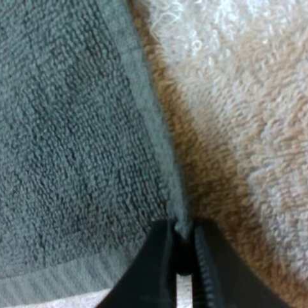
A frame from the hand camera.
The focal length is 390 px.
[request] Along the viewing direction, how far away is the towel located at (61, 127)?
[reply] 5 inches
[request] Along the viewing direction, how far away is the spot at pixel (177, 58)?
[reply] 4 inches
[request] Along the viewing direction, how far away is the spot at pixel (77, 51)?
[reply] 5 inches
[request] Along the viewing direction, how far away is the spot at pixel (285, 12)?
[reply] 4 inches
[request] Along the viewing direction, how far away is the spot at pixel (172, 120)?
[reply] 5 inches
